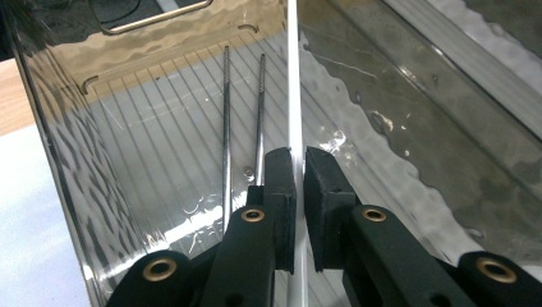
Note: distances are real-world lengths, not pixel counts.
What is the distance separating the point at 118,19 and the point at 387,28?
175 mm

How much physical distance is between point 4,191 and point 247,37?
19.9cm

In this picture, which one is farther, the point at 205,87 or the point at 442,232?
the point at 205,87

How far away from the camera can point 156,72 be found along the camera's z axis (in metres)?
0.21

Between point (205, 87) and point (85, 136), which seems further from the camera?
point (205, 87)

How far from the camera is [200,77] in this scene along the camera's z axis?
0.21m

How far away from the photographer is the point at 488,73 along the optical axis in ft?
0.80

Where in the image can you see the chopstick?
[294, 96]

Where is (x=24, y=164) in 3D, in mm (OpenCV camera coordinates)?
(-156, 7, 174)

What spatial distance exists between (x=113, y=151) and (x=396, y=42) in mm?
189

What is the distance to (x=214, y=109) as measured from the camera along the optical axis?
0.20 m

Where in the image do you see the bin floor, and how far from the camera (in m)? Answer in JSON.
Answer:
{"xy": [159, 147], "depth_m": 0.187}

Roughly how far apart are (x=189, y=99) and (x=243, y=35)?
7.9 cm

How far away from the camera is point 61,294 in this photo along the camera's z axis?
0.15m

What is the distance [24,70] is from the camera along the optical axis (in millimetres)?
118

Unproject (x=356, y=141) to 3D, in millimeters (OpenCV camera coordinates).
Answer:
(60, -8, 195)

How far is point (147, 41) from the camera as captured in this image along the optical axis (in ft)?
0.68

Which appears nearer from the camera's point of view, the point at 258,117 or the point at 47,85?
the point at 47,85

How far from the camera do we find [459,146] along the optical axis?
0.14 m
